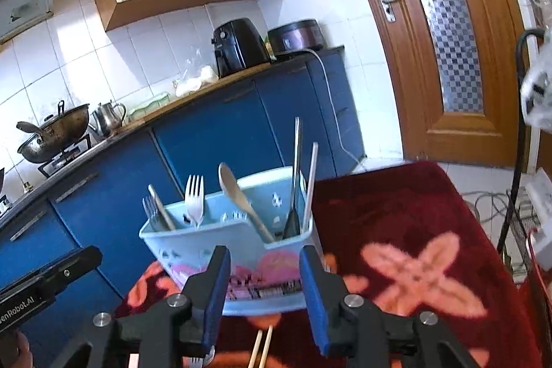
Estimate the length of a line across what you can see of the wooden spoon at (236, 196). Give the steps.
Real size ~ 9.0 cm
Endpoints: (218, 168), (267, 243)
Apparent size = sqrt((267 - 218)**2 + (243 - 168)**2) = 90 px
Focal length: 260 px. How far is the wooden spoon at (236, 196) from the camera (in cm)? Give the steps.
Depth = focal length * real size / apparent size = 260 * 9.0 / 90 = 26.0 cm
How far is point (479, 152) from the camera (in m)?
1.068
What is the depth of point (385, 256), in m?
0.295
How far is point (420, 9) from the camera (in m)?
0.881
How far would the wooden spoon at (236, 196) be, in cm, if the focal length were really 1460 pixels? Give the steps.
Depth = focal length * real size / apparent size = 1460 * 9.0 / 90 = 146.0 cm
